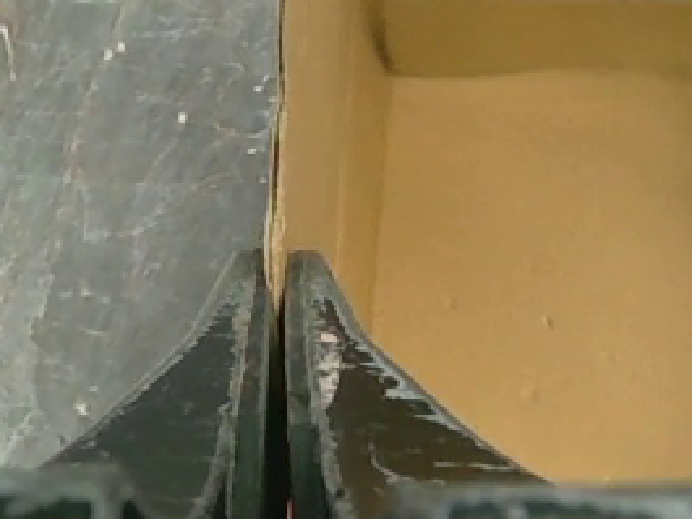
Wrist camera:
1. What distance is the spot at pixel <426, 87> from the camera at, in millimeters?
452 mm
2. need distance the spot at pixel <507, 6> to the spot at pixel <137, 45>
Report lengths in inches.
7.2 in
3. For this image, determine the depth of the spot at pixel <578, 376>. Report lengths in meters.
0.409 m
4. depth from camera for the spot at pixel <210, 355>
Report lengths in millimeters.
104 mm
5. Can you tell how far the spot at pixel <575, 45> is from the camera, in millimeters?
429 mm
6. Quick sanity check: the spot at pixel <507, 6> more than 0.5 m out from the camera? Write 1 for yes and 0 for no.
0
